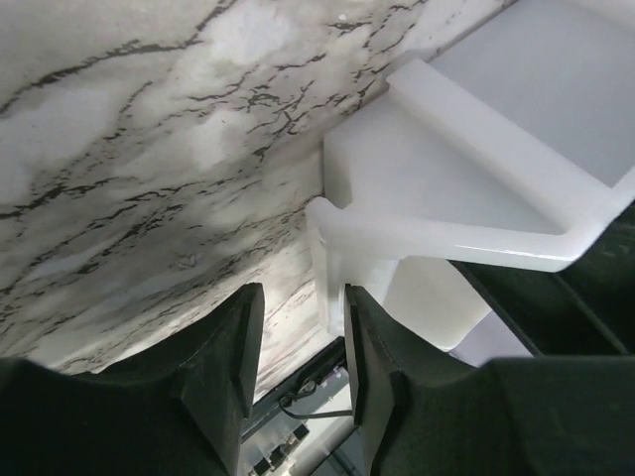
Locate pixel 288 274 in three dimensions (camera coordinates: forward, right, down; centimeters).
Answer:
(19.3, -1.6, 1.5)

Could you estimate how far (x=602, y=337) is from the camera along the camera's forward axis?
119mm

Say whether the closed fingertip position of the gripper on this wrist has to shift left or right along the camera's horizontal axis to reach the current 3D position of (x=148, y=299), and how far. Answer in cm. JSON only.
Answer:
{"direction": "left", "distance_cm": 4.9}

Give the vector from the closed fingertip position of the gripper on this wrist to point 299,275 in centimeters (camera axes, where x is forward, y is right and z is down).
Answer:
(5.7, -0.5, -0.2)

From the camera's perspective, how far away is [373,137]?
0.128m

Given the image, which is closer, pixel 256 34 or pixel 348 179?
pixel 256 34

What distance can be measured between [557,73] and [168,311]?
0.162 m

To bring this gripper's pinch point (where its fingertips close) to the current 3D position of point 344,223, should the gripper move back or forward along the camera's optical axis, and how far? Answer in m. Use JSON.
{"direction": "back", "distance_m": 0.036}

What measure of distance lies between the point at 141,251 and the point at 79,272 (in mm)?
16

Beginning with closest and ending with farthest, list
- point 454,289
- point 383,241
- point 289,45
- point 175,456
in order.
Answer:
point 175,456, point 289,45, point 383,241, point 454,289

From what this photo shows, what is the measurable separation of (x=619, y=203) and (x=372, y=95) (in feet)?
0.261

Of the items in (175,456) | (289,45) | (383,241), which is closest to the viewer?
(175,456)

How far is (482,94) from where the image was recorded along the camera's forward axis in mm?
133

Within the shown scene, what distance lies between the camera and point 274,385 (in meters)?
0.378

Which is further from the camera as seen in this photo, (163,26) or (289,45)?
(289,45)

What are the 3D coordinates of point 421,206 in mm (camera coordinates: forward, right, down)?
(116, 30, -11)

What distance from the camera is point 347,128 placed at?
129mm

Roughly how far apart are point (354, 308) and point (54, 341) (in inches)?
3.35

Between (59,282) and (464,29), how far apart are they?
0.156 meters

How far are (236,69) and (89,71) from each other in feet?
0.100

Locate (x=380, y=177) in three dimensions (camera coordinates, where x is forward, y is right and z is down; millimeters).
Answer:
(121, 19, -21)

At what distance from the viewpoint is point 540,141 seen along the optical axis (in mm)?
121

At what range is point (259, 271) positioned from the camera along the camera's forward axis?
16.8 centimetres

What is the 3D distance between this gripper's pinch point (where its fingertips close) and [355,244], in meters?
0.040

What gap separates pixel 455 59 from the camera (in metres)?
0.141

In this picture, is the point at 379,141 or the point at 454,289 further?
the point at 454,289

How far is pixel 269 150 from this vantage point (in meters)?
0.114
